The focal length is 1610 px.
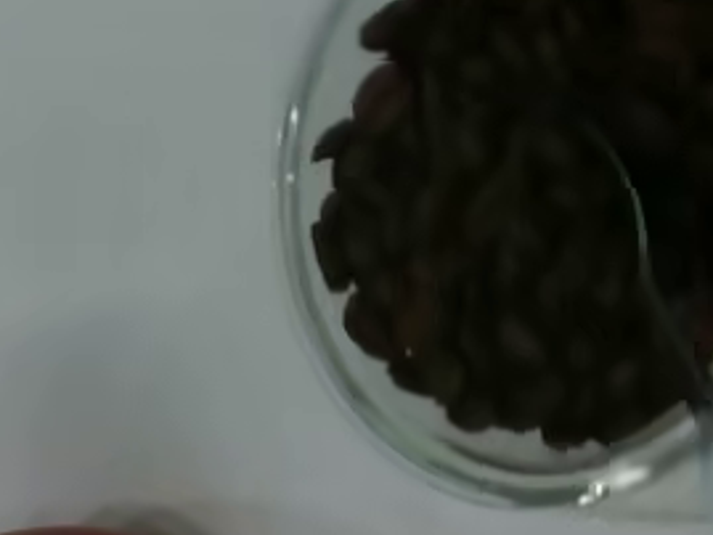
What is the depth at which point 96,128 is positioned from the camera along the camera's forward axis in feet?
1.27

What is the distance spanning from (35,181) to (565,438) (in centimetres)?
21.7

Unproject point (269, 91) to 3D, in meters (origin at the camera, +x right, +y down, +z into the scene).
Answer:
(-0.019, -0.038, 0.349)

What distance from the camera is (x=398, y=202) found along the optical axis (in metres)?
0.23

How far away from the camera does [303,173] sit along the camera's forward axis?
0.24 m

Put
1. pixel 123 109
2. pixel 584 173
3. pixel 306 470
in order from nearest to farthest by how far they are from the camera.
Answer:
pixel 584 173
pixel 306 470
pixel 123 109

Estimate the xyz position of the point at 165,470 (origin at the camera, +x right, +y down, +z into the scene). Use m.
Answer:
(-0.044, 0.047, 0.373)

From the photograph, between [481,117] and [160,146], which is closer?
[481,117]

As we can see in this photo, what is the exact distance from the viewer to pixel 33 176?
0.40 metres

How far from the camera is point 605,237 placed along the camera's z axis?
216 mm

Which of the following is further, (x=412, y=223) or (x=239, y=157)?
(x=239, y=157)

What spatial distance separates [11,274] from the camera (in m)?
0.41

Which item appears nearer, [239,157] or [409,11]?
[409,11]

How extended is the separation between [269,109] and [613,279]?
0.15 metres

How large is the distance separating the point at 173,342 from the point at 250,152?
0.05 m

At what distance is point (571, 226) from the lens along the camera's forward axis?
0.721 ft

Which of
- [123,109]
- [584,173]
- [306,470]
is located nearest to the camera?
[584,173]

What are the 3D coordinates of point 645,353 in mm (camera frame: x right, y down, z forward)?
(38, 11, 214)

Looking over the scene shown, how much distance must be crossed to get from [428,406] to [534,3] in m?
0.06

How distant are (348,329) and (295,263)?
0.01 metres

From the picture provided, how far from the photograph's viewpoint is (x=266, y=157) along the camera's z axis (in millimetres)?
350

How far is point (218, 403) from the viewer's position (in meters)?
0.36

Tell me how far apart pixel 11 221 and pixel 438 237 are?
0.20 m
